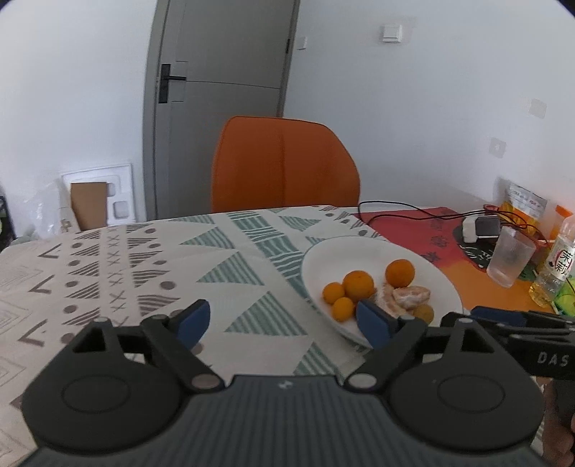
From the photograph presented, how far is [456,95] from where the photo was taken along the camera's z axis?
0.653 meters

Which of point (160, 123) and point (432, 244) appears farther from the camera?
point (160, 123)

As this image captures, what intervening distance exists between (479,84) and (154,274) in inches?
38.52

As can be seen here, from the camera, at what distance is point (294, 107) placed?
150.3 centimetres

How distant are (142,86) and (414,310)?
1571mm

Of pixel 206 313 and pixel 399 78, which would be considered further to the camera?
pixel 399 78

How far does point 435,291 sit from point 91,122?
64.83 inches

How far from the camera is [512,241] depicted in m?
0.358

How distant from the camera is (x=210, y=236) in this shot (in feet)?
1.288

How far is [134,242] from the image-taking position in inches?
13.79

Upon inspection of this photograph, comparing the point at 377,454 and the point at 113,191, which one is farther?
the point at 113,191

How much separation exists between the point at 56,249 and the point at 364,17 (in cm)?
139.2

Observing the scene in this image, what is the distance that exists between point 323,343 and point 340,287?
66 millimetres

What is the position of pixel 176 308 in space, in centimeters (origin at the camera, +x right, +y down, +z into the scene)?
(-11.3, 7.2, 25.8)

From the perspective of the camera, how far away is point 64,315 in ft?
0.675

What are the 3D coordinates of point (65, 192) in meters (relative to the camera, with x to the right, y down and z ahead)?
(-1.234, -0.265, 1.116)

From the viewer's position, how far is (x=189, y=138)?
142.6 centimetres

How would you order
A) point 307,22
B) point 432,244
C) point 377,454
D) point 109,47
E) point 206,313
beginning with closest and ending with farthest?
point 377,454 < point 206,313 < point 432,244 < point 109,47 < point 307,22

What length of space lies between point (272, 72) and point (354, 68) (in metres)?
0.638

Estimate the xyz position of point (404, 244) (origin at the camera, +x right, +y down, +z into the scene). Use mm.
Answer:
(230, 9, 479)

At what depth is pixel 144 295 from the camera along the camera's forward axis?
262 millimetres

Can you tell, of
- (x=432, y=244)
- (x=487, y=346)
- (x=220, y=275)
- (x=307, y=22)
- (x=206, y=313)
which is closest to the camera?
(x=487, y=346)

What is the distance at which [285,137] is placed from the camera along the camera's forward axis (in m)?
0.760
